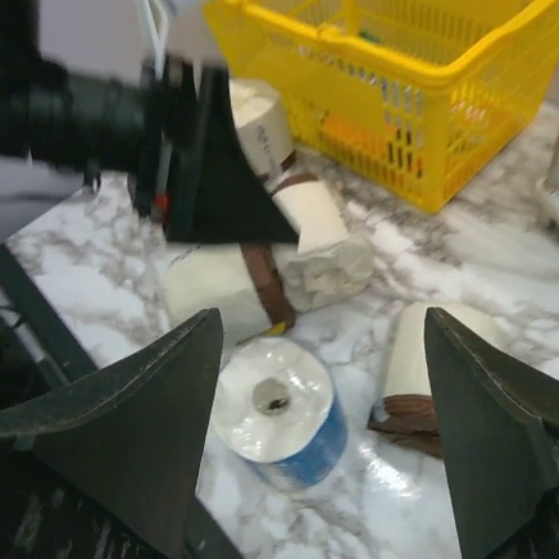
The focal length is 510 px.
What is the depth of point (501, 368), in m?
0.096
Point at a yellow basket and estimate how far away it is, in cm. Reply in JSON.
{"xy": [439, 13], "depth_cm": 76.1}
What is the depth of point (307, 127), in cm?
72.3
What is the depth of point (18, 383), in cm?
55.9
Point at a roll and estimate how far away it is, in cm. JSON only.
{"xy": [277, 414], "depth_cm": 42.2}
